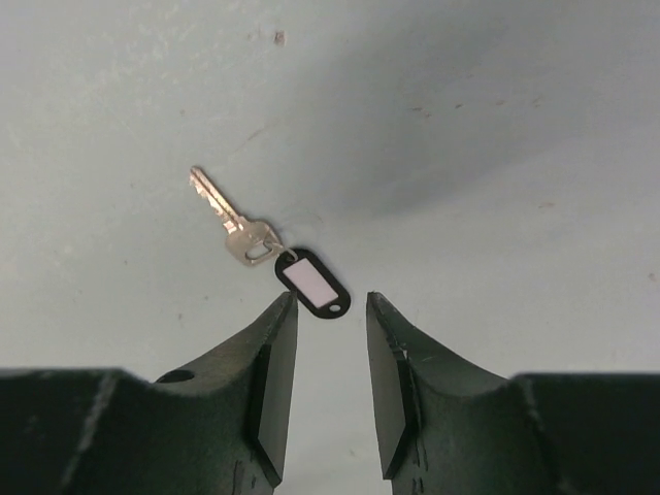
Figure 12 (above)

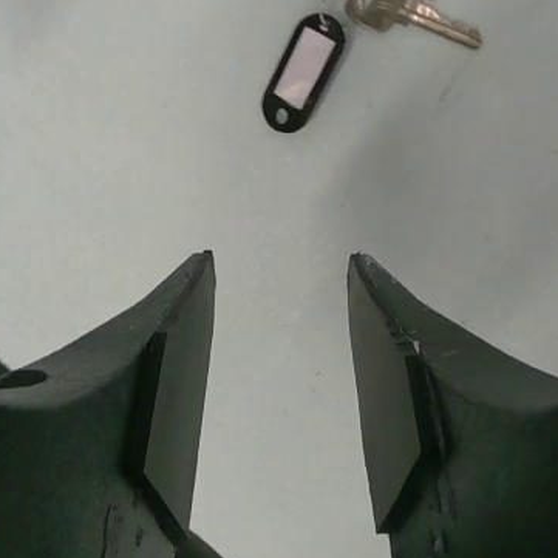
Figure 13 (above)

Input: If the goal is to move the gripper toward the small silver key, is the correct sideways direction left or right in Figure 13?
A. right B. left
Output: A
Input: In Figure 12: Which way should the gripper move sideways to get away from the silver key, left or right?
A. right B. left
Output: A
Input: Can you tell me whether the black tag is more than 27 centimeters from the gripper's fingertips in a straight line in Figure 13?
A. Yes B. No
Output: B
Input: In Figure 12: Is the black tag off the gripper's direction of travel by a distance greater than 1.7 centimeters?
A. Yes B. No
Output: A
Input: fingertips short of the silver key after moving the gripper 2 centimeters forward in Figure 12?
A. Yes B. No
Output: A
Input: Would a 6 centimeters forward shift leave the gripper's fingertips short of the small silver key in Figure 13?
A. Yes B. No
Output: A
